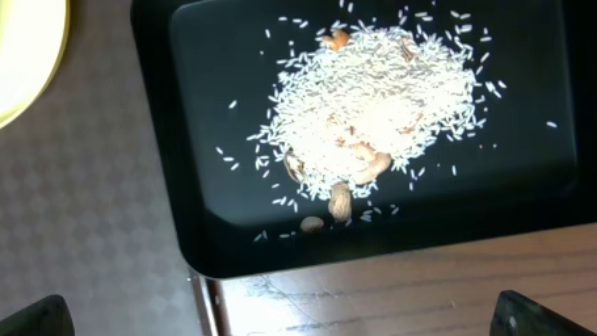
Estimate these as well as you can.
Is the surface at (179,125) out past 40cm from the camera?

No.

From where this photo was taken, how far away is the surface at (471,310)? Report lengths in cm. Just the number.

30.1

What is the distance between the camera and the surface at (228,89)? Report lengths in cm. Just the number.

28.4

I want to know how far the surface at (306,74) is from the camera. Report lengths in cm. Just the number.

28.1

